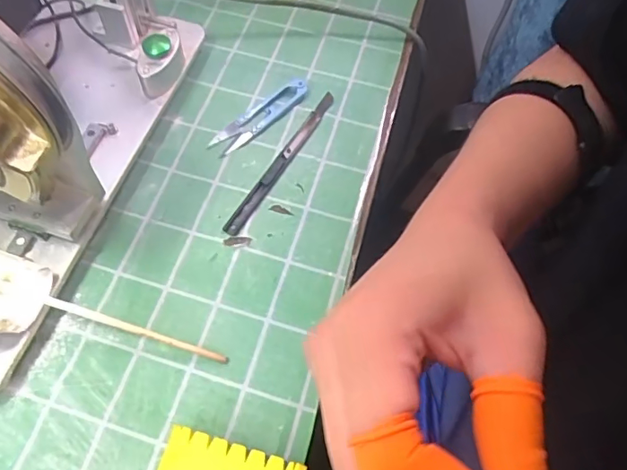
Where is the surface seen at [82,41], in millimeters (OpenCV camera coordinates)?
(-204, -170, 432)

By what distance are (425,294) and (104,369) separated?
0.245 metres

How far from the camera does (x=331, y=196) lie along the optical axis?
0.407m

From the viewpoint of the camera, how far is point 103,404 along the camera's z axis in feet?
1.057

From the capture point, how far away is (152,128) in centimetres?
41.7

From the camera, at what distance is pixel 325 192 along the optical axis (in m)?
0.407

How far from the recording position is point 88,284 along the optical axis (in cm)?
36.1

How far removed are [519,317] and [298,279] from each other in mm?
207

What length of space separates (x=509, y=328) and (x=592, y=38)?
0.249 m

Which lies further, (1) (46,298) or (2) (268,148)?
(2) (268,148)

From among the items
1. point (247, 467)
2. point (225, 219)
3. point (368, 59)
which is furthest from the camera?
point (368, 59)

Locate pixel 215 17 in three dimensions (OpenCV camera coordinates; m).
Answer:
(-0.098, -0.215, 0.493)

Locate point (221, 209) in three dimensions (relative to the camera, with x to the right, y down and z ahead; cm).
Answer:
(-7.3, -2.0, 39.5)

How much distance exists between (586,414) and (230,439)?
20.1 centimetres

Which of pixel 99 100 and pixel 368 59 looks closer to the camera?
pixel 99 100

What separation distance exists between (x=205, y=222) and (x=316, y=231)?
0.085m

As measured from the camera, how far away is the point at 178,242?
1.248ft

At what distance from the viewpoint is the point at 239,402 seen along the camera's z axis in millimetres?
330

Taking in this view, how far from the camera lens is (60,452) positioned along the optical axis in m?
0.311

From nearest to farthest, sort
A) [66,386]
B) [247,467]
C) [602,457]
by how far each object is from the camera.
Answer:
[602,457], [247,467], [66,386]

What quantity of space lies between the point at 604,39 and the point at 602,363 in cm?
20.0

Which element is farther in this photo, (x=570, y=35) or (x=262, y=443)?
(x=570, y=35)

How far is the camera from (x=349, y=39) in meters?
0.490
